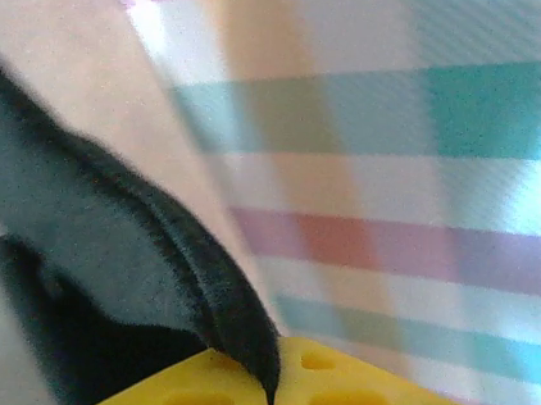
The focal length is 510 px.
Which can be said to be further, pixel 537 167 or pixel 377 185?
pixel 377 185

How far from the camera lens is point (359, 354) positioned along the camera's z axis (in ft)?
2.47

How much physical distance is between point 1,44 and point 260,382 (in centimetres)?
37.3

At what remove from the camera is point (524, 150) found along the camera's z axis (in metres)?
0.39

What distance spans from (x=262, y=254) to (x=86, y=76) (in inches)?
13.14

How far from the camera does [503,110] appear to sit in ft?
1.22

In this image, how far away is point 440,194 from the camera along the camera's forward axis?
0.46m

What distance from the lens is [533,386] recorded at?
61.7cm

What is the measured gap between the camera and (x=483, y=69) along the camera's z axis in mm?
355

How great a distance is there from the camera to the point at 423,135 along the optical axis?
42.0 cm

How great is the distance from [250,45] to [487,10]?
0.633 ft

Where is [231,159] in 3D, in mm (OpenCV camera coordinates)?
(-43, -48, 552)

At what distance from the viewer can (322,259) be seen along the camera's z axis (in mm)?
617

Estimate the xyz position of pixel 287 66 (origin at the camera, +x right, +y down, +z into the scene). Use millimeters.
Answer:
(15, -118, 429)

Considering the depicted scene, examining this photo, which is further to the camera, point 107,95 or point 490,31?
point 107,95

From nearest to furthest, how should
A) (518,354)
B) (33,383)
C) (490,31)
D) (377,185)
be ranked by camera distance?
(490,31), (33,383), (377,185), (518,354)

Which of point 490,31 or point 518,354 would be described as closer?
point 490,31

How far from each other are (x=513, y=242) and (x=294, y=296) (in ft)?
1.06

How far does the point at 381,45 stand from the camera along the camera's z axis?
377 millimetres

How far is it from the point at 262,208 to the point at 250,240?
0.07 meters

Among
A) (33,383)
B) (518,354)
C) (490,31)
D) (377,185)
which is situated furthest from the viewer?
(518,354)

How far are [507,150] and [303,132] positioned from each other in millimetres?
179

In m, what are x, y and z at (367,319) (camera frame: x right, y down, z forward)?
(0.127, 0.154, 0.673)
